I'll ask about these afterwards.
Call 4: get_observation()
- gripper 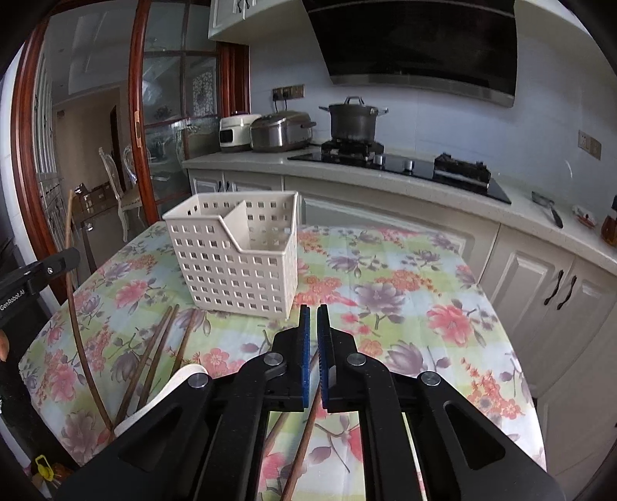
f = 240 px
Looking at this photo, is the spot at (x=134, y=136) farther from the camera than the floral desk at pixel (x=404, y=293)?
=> Yes
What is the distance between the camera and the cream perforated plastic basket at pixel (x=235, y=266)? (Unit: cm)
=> 26.3 cm
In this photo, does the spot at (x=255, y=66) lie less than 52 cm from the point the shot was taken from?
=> No
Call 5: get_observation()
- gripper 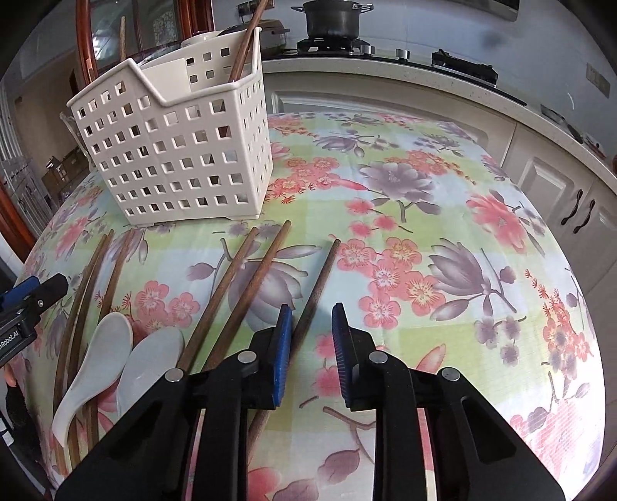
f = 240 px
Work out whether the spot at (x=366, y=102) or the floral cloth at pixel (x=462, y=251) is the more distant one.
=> The spot at (x=366, y=102)
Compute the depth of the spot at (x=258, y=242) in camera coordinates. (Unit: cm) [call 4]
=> 33.1 cm
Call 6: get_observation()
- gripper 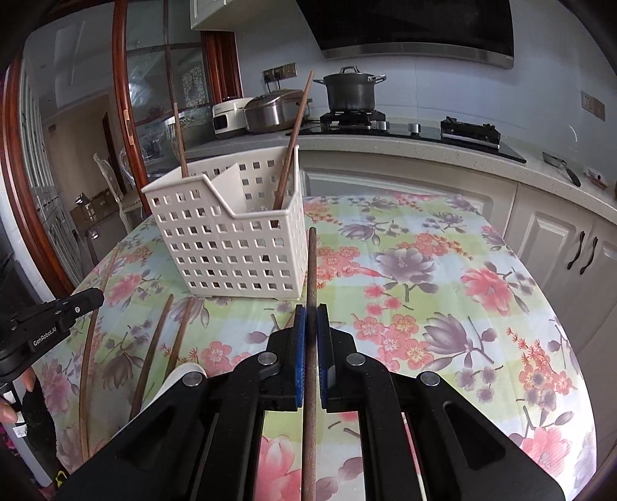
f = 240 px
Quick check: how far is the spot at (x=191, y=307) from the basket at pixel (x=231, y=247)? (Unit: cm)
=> 10.8 cm
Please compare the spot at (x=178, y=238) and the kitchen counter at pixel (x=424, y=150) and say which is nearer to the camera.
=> The spot at (x=178, y=238)
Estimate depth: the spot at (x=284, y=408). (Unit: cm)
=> 6.1 cm
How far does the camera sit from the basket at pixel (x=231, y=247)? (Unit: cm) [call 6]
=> 21.9 cm
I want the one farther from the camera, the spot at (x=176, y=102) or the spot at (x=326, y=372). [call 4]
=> The spot at (x=176, y=102)
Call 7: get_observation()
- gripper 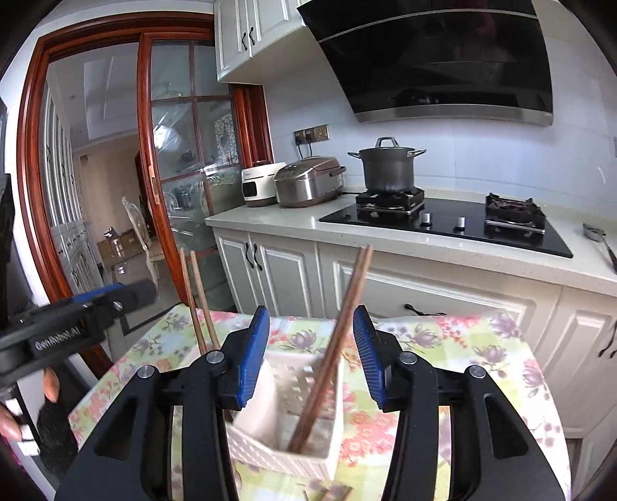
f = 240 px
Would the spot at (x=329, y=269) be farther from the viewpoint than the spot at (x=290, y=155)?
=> No
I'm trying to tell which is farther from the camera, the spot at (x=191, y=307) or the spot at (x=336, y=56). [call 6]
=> The spot at (x=336, y=56)
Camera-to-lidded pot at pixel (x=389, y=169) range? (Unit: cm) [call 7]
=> 73.5 cm
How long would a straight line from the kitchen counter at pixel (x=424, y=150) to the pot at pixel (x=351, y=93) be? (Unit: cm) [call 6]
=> 42.3 cm
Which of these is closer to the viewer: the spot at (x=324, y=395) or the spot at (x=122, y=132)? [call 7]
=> The spot at (x=324, y=395)
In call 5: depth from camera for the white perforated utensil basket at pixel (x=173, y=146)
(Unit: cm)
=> 13.0 cm
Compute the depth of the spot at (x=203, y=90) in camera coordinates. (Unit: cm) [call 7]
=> 117.4 cm
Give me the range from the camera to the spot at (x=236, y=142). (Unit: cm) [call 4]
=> 119.9 cm
